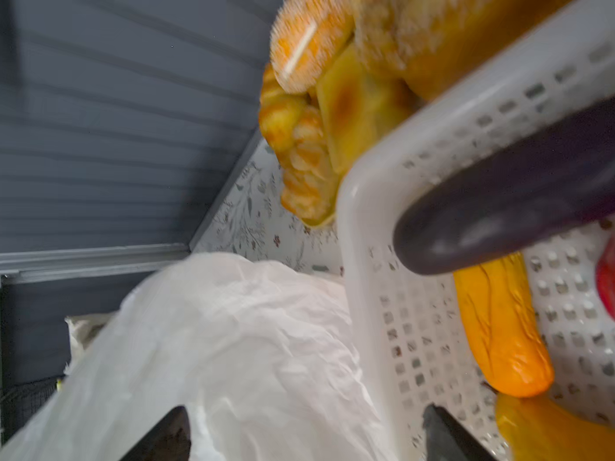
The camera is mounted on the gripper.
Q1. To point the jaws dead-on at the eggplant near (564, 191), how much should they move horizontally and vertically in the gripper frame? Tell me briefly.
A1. 0.115 meters to the right and 0.053 meters up, roughly.

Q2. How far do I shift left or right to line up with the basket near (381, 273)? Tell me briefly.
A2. Around 0.051 meters to the right.

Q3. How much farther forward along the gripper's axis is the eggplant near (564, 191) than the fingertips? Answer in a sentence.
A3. I'd say 0.066 meters.

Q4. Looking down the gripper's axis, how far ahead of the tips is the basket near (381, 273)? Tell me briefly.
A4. 0.111 meters ahead.

